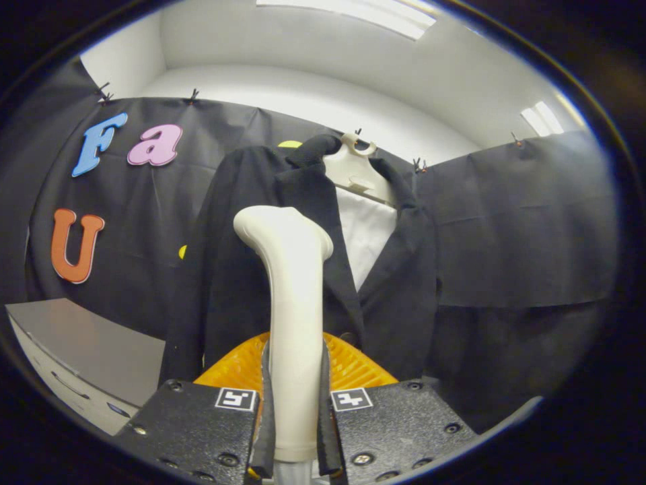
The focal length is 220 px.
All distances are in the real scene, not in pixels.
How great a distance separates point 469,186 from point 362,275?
2.588ft

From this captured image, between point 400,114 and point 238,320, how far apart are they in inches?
69.60

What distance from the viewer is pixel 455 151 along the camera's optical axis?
1450mm

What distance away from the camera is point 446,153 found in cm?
138.6

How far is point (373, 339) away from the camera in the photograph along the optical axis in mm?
239

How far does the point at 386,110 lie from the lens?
1.228m

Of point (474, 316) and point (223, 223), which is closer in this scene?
point (223, 223)

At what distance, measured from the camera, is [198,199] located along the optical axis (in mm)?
596

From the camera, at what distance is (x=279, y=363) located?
94 mm

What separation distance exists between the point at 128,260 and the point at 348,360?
72.2 centimetres

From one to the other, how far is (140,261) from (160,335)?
28.2cm

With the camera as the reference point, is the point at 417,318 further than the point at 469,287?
No

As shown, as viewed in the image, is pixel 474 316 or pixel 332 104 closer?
pixel 474 316

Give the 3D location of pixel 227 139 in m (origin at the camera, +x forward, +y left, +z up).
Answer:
(0.655, 0.340, 0.442)

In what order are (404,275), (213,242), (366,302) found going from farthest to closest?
(404,275)
(366,302)
(213,242)

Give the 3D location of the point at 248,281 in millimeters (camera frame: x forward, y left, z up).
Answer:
(211, 76, -47)

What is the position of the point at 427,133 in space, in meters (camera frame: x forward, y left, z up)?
(1.354, -0.857, 0.977)

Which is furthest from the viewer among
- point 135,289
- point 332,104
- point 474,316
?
point 332,104

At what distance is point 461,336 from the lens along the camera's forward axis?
0.645 meters

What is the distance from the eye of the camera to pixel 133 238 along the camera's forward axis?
0.487 m

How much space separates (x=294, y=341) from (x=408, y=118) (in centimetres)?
180.9

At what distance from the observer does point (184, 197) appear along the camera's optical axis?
57.6cm

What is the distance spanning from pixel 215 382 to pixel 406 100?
206.8 centimetres
